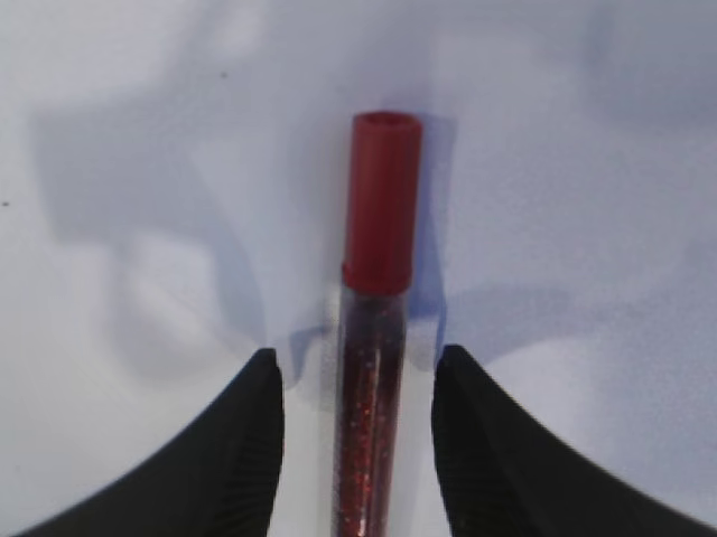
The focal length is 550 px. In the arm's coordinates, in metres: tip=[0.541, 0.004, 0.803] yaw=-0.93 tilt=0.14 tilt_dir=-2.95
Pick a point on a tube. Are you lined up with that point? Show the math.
Tube: at (372, 382)
Going straight down, the gripper lands at: (355, 363)
Gap right in the picture ≈ 0.004 m
Gap up in the picture ≈ 0.000 m
Picture right, in the arm's axes = (cos(yaw), sin(yaw)) = (cos(-0.93), sin(-0.93)) = (0.598, -0.802)
Picture up, in the arm's axes = (-sin(yaw), cos(yaw)) = (0.802, 0.598)
Move = gap right * picture right + gap up * picture up = 0.004 * (0.598, -0.802) + 0.000 * (0.802, 0.598) = (0.002, -0.003) m
Goal = tip + move = (0.541, 0.004) + (0.002, -0.003) = (0.543, 0.001) m
Length of the move = sqrt(0.002^2 + (-0.003)^2) = 0.004 m
Lined up (within 0.02 m)? 0.004 < 0.02, so yes
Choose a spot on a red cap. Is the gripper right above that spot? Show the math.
Red cap: at (381, 201)
Going straight down, the gripper lands at: (355, 363)
Gap right in the picture ≈ 0.005 m
Gap up in the picture ≈ 0.040 m
Picture right, in the arm's axes = (cos(yaw), sin(yaw)) = (cos(-0.93), sin(-0.93)) = (0.598, -0.802)
Picture up, in the arm's axes = (-sin(yaw), cos(yaw)) = (0.802, 0.598)
Move = gap right * picture right + gap up * picture up = 0.005 * (0.598, -0.802) + 0.040 * (0.802, 0.598) = (0.035, 0.020) m
Goal = tip + move = (0.541, 0.004) + (0.035, 0.020) = (0.576, 0.024) m
Length of the move = sqrt(0.035^2 + 0.020^2) = 0.040 m
Lined up (within 0.02 m)? 0.040 >= 0.02, so no
